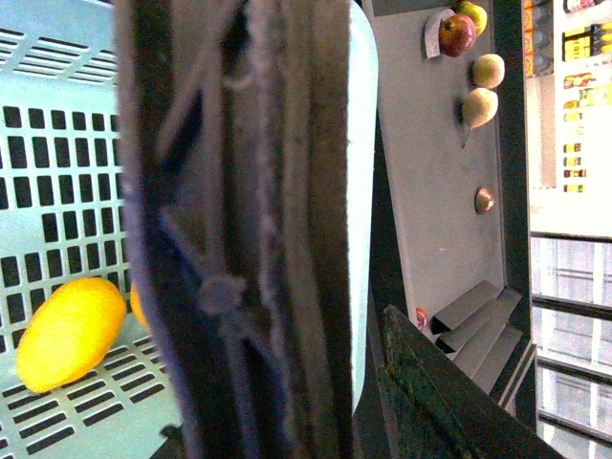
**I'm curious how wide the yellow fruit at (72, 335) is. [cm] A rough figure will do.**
roughly 6 cm

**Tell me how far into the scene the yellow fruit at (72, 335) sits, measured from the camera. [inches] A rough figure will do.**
roughly 11 in

